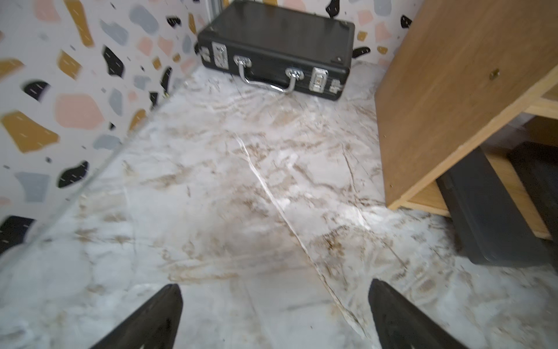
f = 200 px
- measured depth of the spot at pixel (198, 84): 37.9 centimeters
- measured depth of the shelf @ (437, 90): 21.8 centimeters
- measured depth of the spot at pixel (391, 69): 35.3 centimeters
- measured depth of the spot at pixel (245, 275): 22.0 centimeters
- measured depth of the spot at pixel (464, 273): 24.1 centimeters
